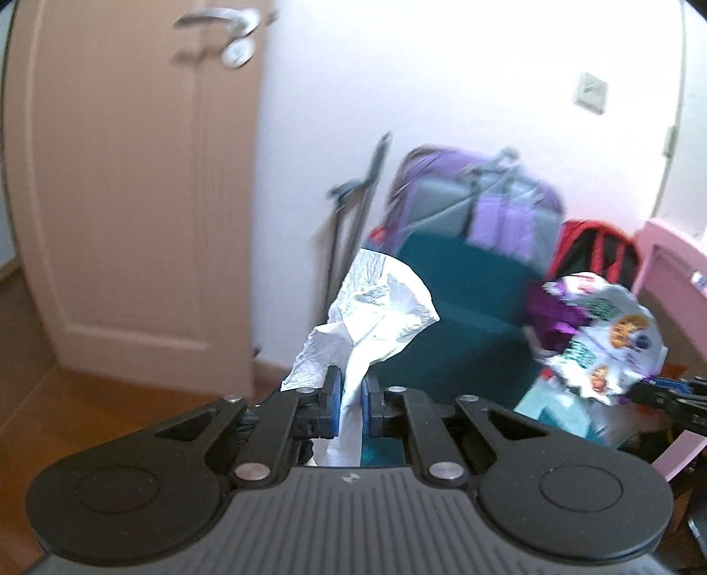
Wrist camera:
Checking: how far is point (543, 135) from my camera right now? Use cm. Digits only.
=> 54.9
how far away is point (616, 182) from the camera in this shot
Use cm. Digits only.
=> 54.9
So how far away from us is point (254, 56) in this picture? Use cm. Digits only.
=> 47.7
Using depth, how far is point (221, 159) from point (254, 56)? Use cm. Digits only.
=> 21.6
Work out which of point (572, 59) and point (109, 305) is closer to the camera.
=> point (572, 59)
Are the camera and point (256, 469) separated by more than 3 centimeters? Yes or no?
=> Yes.
What's the distance to point (221, 159) from the camera position? Use cm. Digits only.
=> 58.1
How much is the distance from point (616, 182) to point (572, 59)? Use cm. Digits only.
=> 29.9
